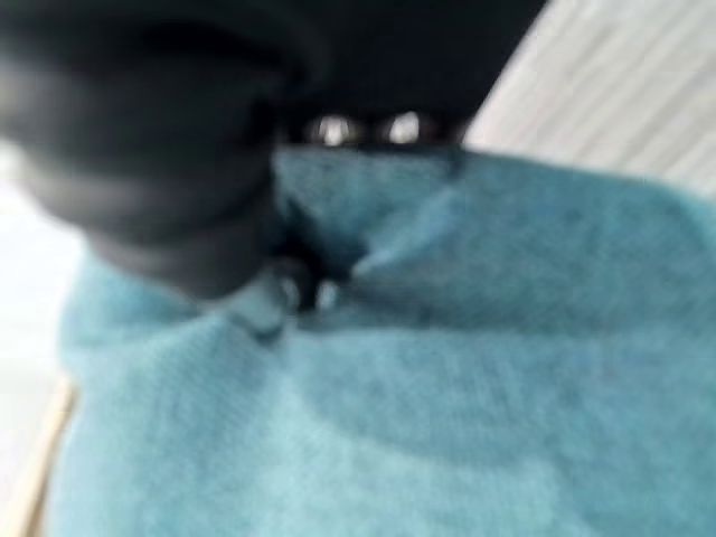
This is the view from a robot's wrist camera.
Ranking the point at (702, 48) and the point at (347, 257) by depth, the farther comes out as the point at (702, 48).
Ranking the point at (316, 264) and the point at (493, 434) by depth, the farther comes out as the point at (316, 264).
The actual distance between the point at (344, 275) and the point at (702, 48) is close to 294 millimetres.
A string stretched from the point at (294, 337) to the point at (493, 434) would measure 48 millimetres.
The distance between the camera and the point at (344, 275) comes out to 96 millimetres.
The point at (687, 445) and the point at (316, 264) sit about 88 millimetres from each other.
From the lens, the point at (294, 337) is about 86 millimetres away.
